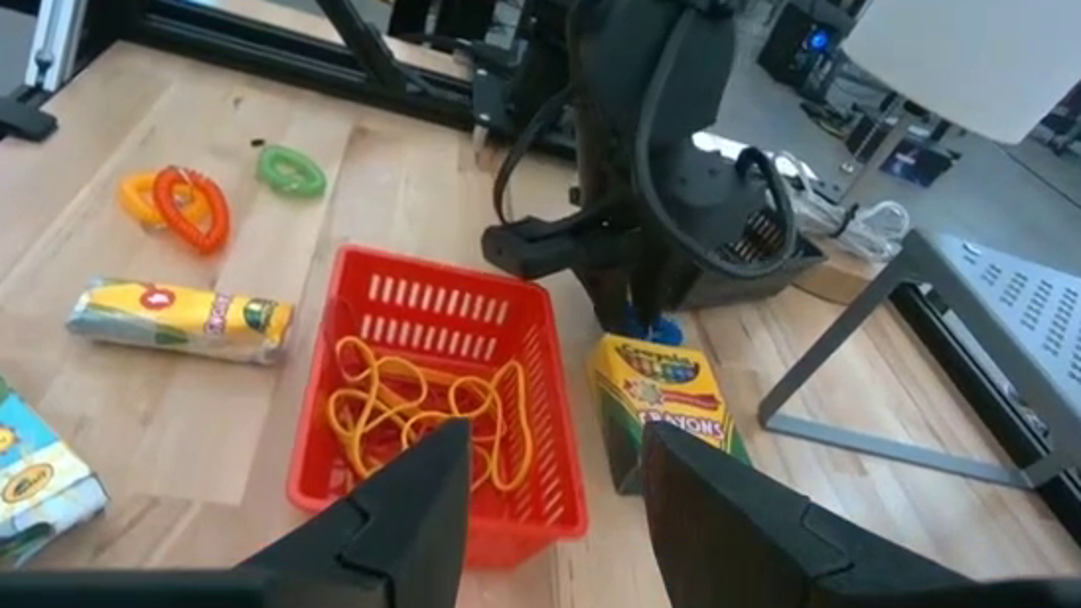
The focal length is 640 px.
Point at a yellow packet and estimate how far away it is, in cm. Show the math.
Location: (162, 316)
Opposite edges: (176, 350), (185, 289)
Size in the image = sqrt((185 - 176)**2 + (350 - 289)**2) = 62 px
Real size ~ 2.9 cm
Depth = focal length * real size / size in the image = 640 * 2.9 / 62 = 29.9 cm
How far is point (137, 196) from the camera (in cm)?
38.1
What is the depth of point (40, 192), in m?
0.371
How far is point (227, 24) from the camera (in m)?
0.574
